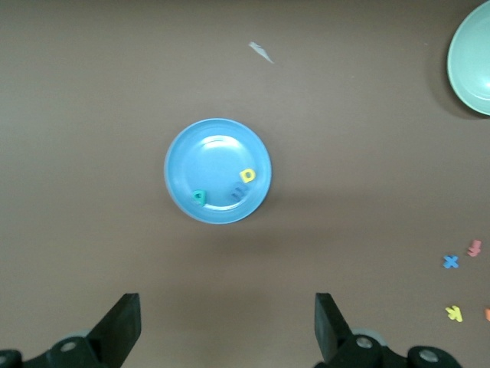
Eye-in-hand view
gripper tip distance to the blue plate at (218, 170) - 41.7 cm
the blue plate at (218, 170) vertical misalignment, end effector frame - up 5.9 cm
